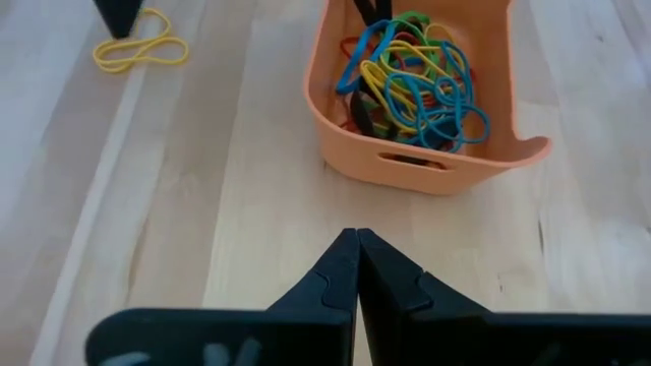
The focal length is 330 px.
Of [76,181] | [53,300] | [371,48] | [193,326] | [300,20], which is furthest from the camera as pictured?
[300,20]

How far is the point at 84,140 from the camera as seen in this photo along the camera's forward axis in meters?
0.250

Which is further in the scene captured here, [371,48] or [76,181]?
[371,48]

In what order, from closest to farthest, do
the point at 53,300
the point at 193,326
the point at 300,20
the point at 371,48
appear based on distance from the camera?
the point at 193,326 → the point at 53,300 → the point at 371,48 → the point at 300,20

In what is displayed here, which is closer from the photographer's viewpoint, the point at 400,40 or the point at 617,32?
the point at 400,40

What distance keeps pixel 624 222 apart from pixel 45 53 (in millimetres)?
489

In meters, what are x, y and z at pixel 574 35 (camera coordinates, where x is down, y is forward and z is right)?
(-0.152, 0.325, 0.245)

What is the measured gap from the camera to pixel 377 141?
180 mm

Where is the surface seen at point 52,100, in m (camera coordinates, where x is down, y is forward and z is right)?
(-0.070, 0.262, -0.222)

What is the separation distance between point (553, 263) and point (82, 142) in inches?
14.16

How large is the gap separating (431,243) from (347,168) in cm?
8.1

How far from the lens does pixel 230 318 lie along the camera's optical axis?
0.035m

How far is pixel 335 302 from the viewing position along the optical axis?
0.061 meters

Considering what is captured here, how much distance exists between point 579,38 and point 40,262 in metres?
0.493

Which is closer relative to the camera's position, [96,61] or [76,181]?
[76,181]

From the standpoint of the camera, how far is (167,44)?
29.1 centimetres

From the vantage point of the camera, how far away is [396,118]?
234mm

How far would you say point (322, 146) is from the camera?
216 mm

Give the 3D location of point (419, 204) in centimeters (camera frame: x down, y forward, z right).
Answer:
(1.3, 24.5, 6.8)

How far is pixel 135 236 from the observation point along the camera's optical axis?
0.734 feet

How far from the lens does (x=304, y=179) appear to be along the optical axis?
0.248m

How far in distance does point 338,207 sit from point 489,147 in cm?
11.7

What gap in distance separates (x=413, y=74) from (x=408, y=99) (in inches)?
0.71
